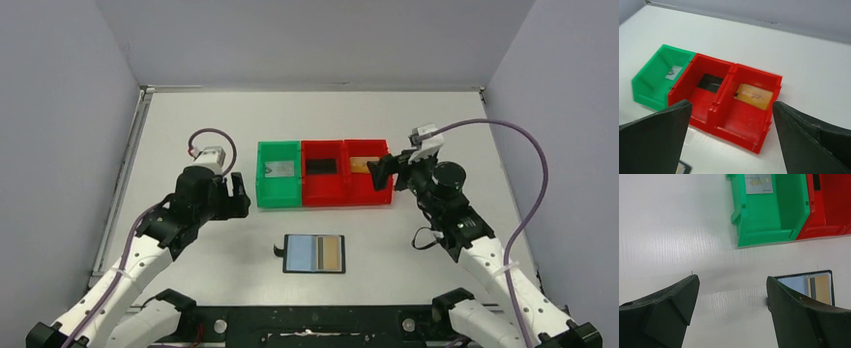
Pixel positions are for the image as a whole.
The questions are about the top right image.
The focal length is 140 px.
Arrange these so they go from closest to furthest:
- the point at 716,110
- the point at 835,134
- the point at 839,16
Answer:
the point at 835,134
the point at 716,110
the point at 839,16

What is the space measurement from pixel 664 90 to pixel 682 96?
0.10 m

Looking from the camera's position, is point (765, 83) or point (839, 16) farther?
point (839, 16)

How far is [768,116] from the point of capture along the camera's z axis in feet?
0.94

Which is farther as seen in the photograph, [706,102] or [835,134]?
[706,102]

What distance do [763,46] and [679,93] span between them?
320 mm

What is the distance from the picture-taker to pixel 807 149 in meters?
0.08

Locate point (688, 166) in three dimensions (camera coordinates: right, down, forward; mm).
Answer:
(-106, 180, 318)

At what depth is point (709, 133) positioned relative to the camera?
33.2cm

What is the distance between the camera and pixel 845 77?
41.7 centimetres

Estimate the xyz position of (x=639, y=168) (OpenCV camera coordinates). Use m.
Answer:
(-0.048, 0.041, 0.071)

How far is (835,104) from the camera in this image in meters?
0.38

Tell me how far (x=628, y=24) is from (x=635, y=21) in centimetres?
3.2

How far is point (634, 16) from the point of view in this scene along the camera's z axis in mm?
634

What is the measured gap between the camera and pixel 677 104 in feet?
0.40

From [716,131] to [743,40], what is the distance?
0.34 metres

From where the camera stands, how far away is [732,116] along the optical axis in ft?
1.19

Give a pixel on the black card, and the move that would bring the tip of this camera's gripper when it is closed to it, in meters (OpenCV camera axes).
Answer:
[709, 82], offset (-0.072, -0.033, 0.271)
